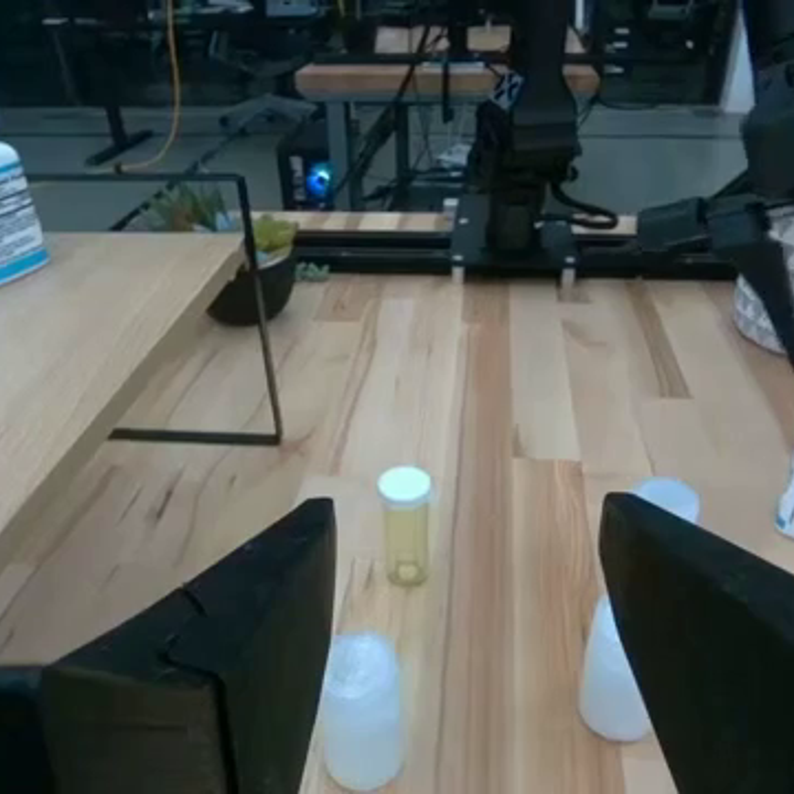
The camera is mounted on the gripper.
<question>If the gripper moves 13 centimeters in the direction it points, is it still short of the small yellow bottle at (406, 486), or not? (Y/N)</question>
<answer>Y.</answer>
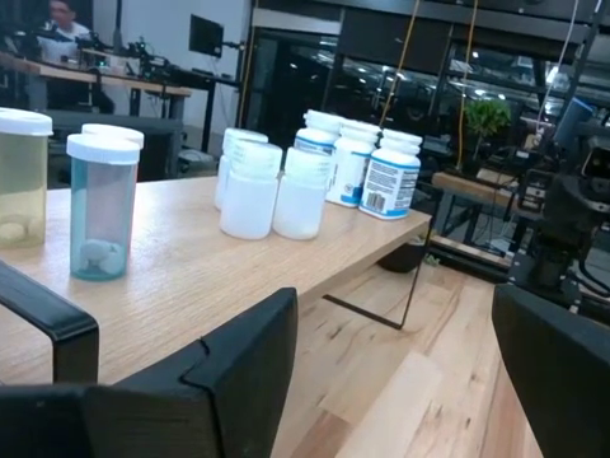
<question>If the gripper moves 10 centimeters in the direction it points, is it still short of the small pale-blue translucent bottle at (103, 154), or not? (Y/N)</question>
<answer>N.</answer>
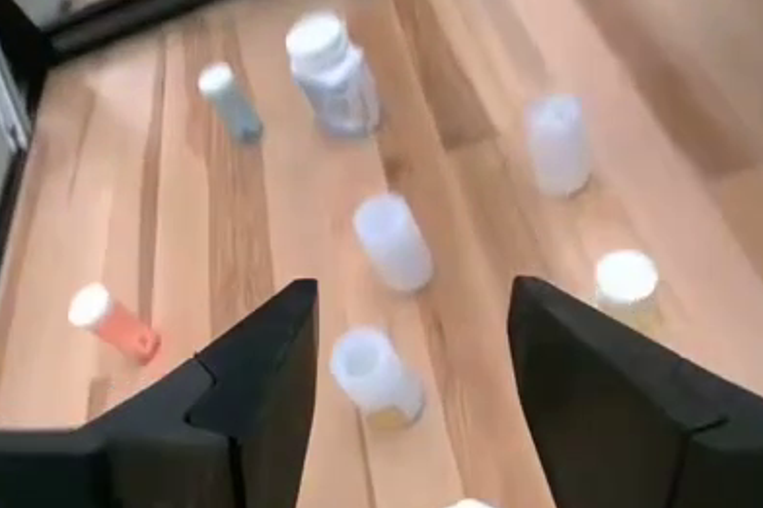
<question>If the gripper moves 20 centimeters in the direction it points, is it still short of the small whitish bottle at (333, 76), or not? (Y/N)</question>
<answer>Y.</answer>
